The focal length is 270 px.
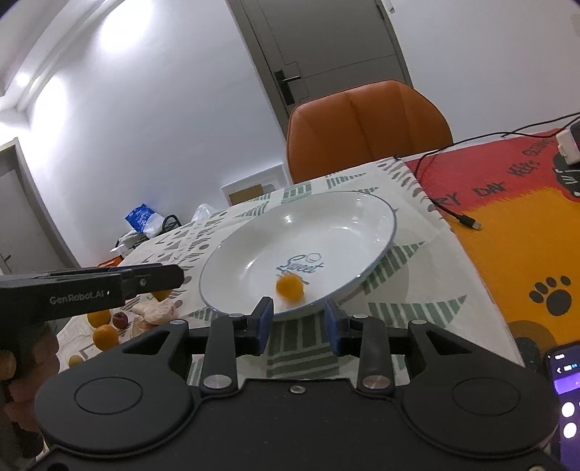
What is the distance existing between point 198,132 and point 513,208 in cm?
181.2

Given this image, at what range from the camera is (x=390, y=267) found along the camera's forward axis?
0.236 meters

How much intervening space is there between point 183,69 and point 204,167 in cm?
72.2

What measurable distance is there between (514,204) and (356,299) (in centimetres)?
22.6

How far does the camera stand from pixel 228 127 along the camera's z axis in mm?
1622

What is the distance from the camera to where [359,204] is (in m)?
0.297

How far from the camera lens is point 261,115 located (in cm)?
157.4

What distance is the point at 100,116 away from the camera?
5.132 feet

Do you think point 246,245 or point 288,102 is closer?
point 246,245

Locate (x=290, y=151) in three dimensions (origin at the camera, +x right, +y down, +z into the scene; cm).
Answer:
(-1.9, -23.4, 69.6)

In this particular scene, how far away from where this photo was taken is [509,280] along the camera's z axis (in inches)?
6.63

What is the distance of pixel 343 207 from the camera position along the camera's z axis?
1.027 ft

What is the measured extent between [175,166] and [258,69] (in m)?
0.899

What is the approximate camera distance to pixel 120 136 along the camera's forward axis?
65.13 inches

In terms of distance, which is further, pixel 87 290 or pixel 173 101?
pixel 173 101

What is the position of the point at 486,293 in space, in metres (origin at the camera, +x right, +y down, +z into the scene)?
(0.132, 0.038, 0.154)

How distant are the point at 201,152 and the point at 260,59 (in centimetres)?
74.0

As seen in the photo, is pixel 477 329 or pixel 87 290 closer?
pixel 87 290

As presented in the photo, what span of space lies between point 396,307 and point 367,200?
13.3 cm

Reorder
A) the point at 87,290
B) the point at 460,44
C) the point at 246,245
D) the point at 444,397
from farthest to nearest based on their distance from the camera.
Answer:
the point at 460,44
the point at 246,245
the point at 87,290
the point at 444,397

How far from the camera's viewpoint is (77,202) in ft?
6.391

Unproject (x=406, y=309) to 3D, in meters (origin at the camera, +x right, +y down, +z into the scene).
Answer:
(0.083, 0.054, 0.189)

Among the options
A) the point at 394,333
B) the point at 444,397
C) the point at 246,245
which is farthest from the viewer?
the point at 246,245
